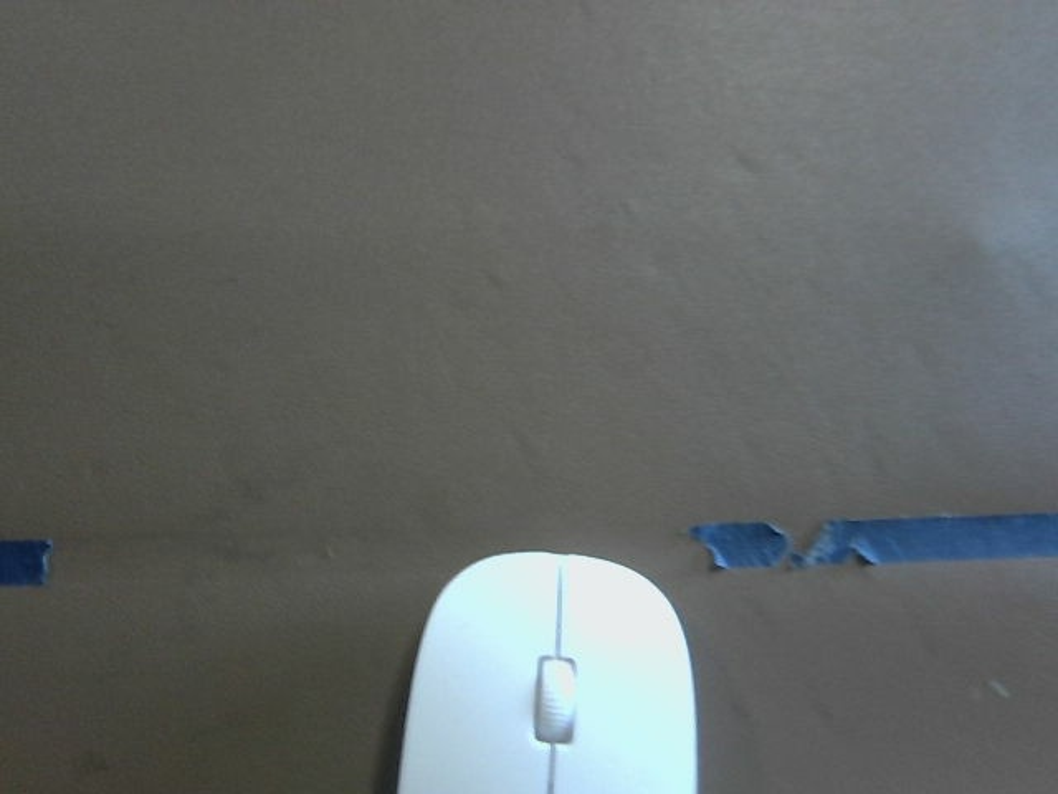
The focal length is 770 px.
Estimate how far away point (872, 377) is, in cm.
17.8
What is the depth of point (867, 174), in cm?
18.4
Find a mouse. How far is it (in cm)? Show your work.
Position in the image: (552, 679)
Edge pixels: (414, 672), (691, 672)
Apparent span = 691 - 414 = 277 px
Actual span ≈ 5.5 cm
Distance from the camera = focal length · actual span / apparent span = 770 · 5.5 / 277 = 15.3 cm
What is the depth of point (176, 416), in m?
0.174
